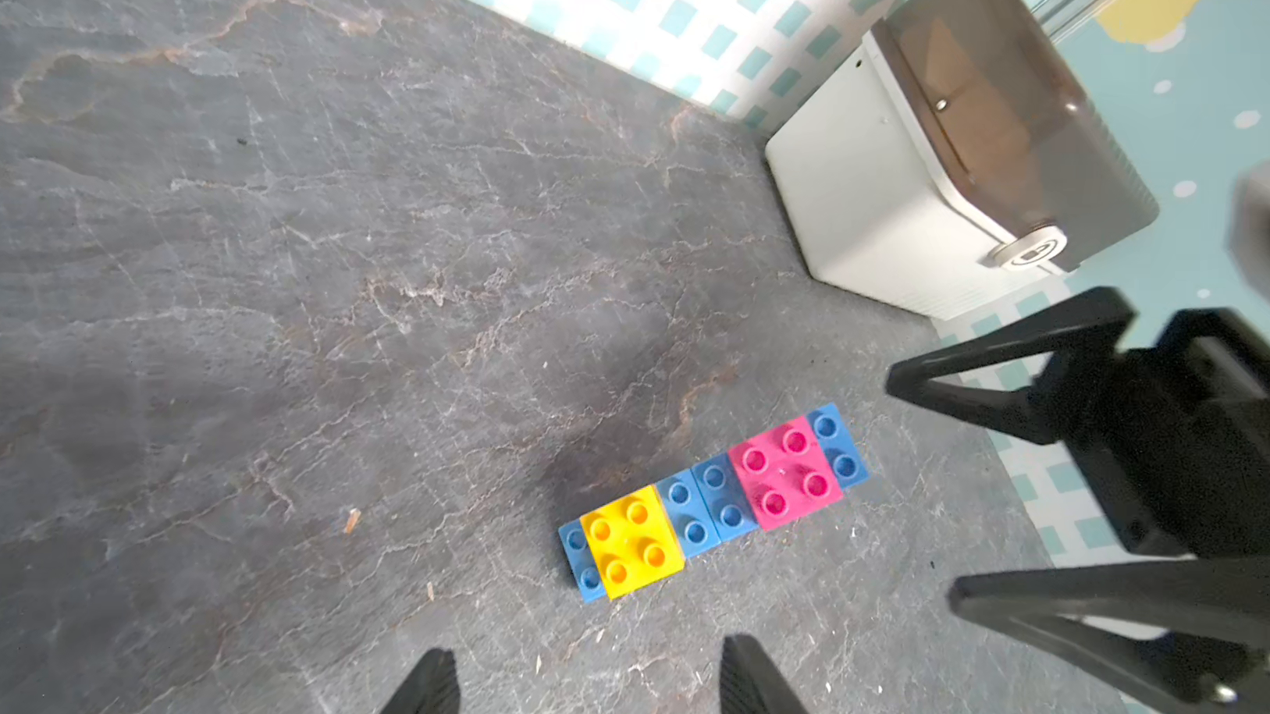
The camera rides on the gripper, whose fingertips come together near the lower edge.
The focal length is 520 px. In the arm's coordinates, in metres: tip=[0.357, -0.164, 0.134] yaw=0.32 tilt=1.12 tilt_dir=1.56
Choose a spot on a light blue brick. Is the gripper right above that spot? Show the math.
Light blue brick: pixel (719, 483)
Where the gripper would land: (387, 704)
Error right in the picture ≈ 0.099 m
Error up in the picture ≈ 0.074 m
Picture right, in the arm's axes = (cos(yaw), sin(yaw)) = (cos(0.32), sin(0.32)) = (0.949, 0.315)
Picture up, in the arm's axes = (-sin(yaw), cos(yaw)) = (-0.315, 0.949)
Move = error right · picture right + error up · picture up = 0.099 · (0.949, 0.315) + 0.074 · (-0.315, 0.949) = (0.071, 0.101) m
New position = tip + move = (0.357, -0.164) + (0.071, 0.101) = (0.428, -0.063) m
Distance to move = √(0.071² + 0.101²) = 0.123 m
Lined up (within 0.02 m)? 0.123 ≥ 0.02, so no
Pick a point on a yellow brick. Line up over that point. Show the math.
Yellow brick: pixel (631, 535)
Where the gripper would land: (387, 704)
Error right in the picture ≈ 0.075 m
Error up in the picture ≈ 0.056 m
Picture right, in the arm's axes = (cos(yaw), sin(yaw)) = (cos(0.32), sin(0.32)) = (0.949, 0.315)
Picture up, in the arm's axes = (-sin(yaw), cos(yaw)) = (-0.315, 0.949)
Move = error right · picture right + error up · picture up = 0.075 · (0.949, 0.315) + 0.056 · (-0.315, 0.949) = (0.054, 0.077) m
New position = tip + move = (0.357, -0.164) + (0.054, 0.077) = (0.411, -0.087) m
Distance to move = √(0.054² + 0.077²) = 0.094 m
Lined up before the move (within 0.02 m)? 0.094 ≥ 0.02, so no
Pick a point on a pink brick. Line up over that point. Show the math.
Pink brick: pixel (787, 477)
Where the gripper would land: (387, 704)
Error right in the picture ≈ 0.110 m
Error up in the picture ≈ 0.070 m
Picture right, in the arm's axes = (cos(yaw), sin(yaw)) = (cos(0.32), sin(0.32)) = (0.949, 0.315)
Picture up, in the arm's axes = (-sin(yaw), cos(yaw)) = (-0.315, 0.949)
Move = error right · picture right + error up · picture up = 0.110 · (0.949, 0.315) + 0.070 · (-0.315, 0.949) = (0.082, 0.101) m
New position = tip + move = (0.357, -0.164) + (0.082, 0.101) = (0.439, -0.063) m
Distance to move = √(0.082² + 0.101²) = 0.130 m
Lined up before the move (within 0.02 m)? 0.130 ≥ 0.02, so no
